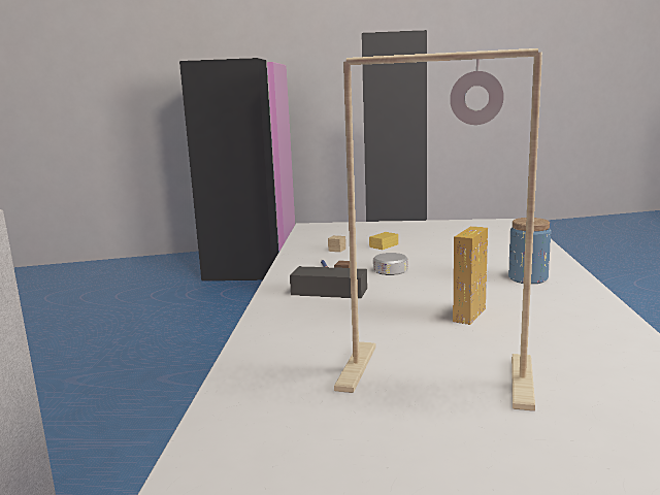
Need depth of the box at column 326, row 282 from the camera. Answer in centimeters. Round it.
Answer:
129 centimetres
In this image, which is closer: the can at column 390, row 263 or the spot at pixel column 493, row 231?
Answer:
the can at column 390, row 263
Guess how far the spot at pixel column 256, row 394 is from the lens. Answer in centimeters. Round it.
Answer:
90 centimetres
